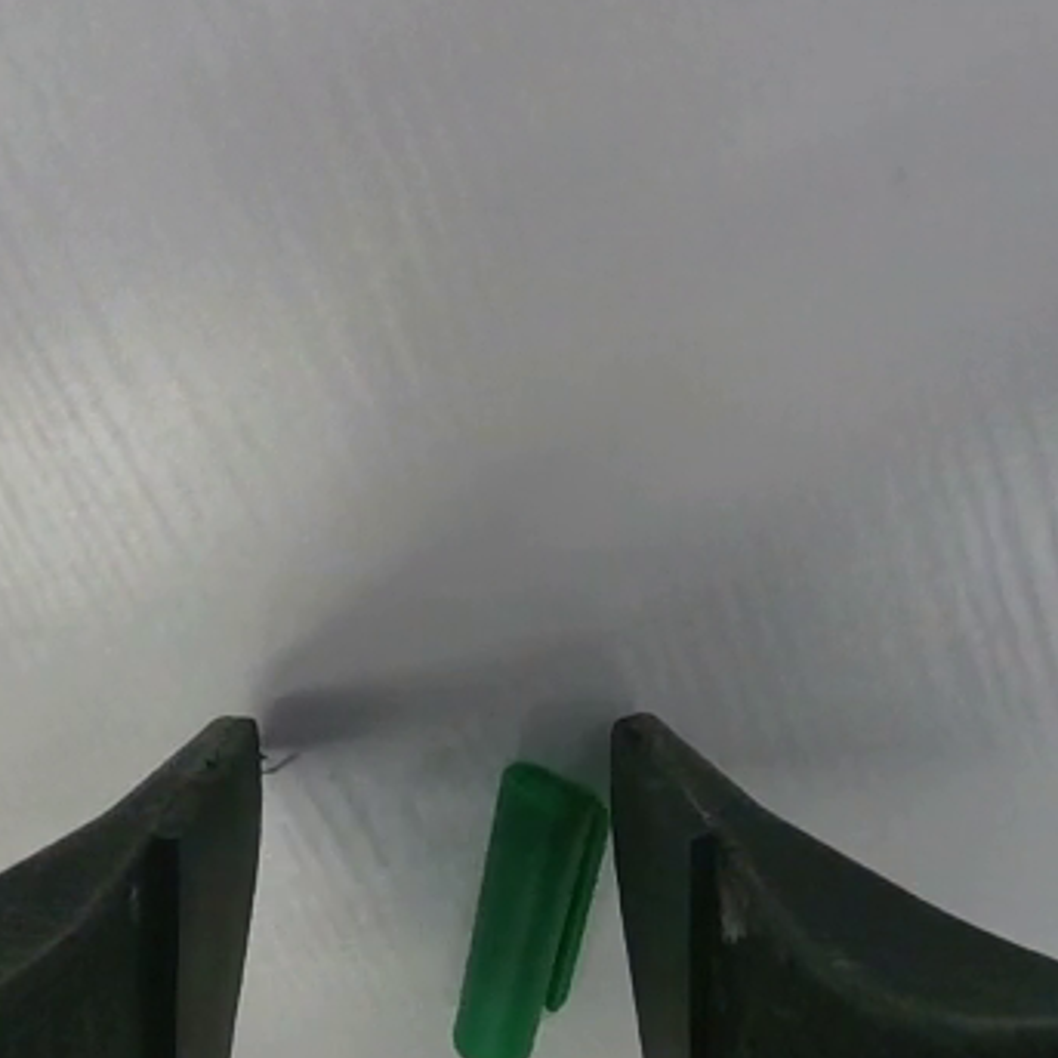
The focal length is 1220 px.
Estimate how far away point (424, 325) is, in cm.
13.4
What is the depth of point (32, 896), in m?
0.09
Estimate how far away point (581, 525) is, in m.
0.14
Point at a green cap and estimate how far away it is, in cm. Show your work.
Pixel: (550, 828)
Edge pixels: (479, 911), (585, 931)
Size in pixels = √((585 − 479)² + (931 − 911)²) = 108 px
True size ≈ 1.4 cm
Depth = focal length × true size ÷ size in pixels = 1220 × 1.4 ÷ 108 = 15.8 cm
